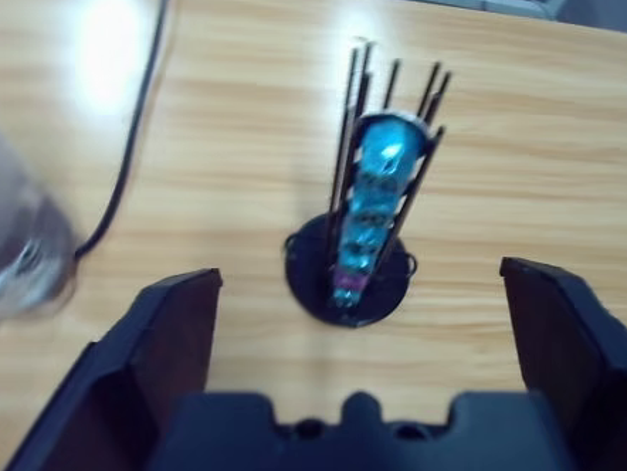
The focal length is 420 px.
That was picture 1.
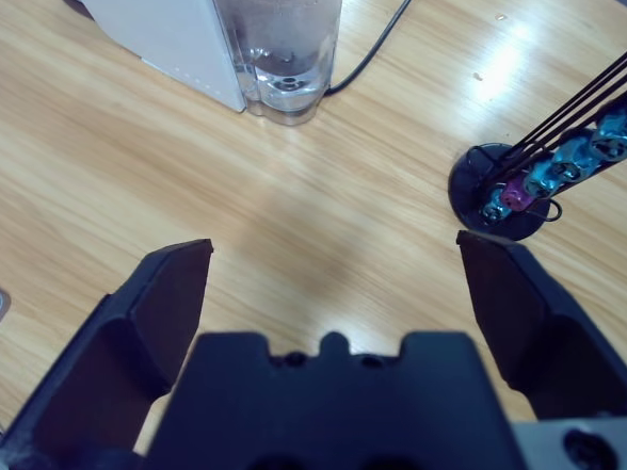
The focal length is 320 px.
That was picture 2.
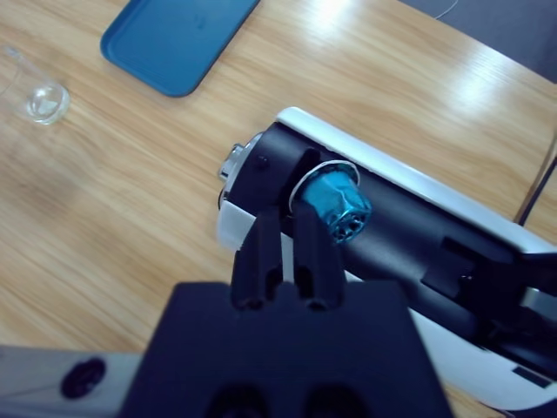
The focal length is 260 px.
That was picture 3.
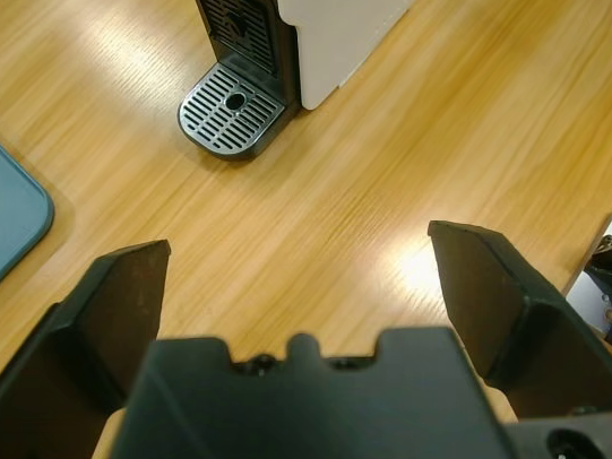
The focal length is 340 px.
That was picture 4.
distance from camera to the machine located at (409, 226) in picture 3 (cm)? 12.7 cm
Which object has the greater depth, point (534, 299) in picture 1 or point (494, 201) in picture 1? Point (494, 201) in picture 1
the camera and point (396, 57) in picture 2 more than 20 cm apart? Yep
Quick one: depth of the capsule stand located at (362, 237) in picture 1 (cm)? 24.0 cm
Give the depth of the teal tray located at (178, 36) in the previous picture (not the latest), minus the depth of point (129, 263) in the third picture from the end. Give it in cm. 7.0 cm
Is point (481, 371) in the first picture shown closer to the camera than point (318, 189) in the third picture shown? Nope
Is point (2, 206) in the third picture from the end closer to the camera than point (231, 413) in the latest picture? Nope
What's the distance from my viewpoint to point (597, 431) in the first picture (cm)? 7.5 cm
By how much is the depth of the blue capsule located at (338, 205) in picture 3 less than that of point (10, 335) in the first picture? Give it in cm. 21.6 cm
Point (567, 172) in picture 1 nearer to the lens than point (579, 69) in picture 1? Yep
